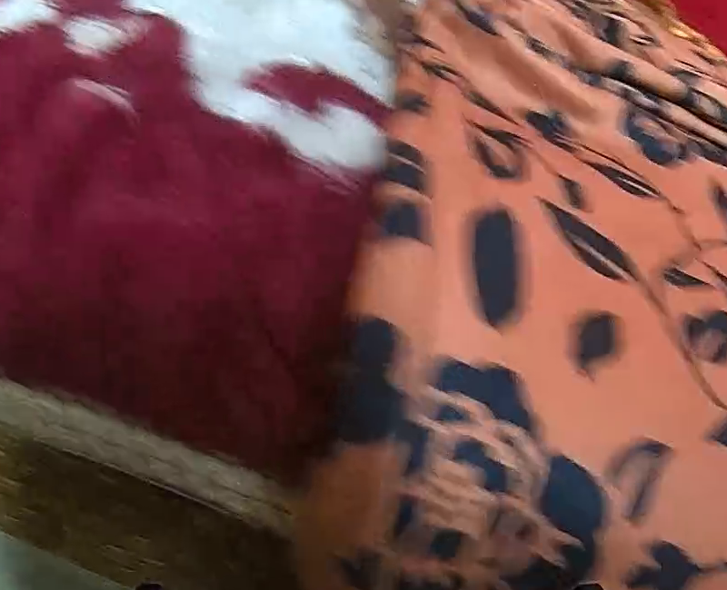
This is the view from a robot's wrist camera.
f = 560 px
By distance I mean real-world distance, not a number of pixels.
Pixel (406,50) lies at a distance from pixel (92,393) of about 16.2 centimeters.
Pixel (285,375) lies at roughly 12.3 centimeters from the camera.
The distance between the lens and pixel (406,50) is 19.7 centimeters.
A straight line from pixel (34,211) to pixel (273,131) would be 7.0 centimeters long.
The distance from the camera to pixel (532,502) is 11.2 centimeters.
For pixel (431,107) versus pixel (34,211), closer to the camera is pixel (34,211).
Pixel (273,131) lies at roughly 15.6 centimeters from the camera.
